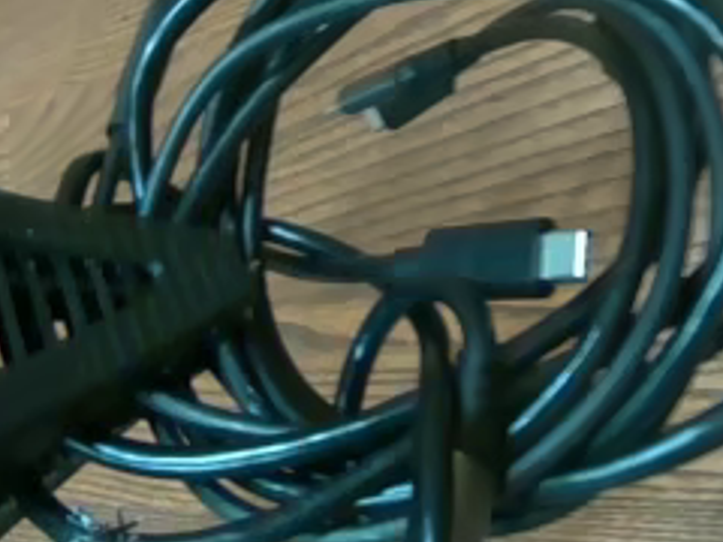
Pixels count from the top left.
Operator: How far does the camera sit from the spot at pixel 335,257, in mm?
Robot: 182 millimetres
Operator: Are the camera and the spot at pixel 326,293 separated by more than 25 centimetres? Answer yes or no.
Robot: yes
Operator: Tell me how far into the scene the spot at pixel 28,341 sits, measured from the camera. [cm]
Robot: 15.1 centimetres
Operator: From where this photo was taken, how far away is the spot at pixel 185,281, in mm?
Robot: 160 millimetres
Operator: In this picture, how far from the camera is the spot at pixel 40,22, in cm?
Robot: 52.3 centimetres
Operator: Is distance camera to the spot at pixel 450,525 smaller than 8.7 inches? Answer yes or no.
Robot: yes
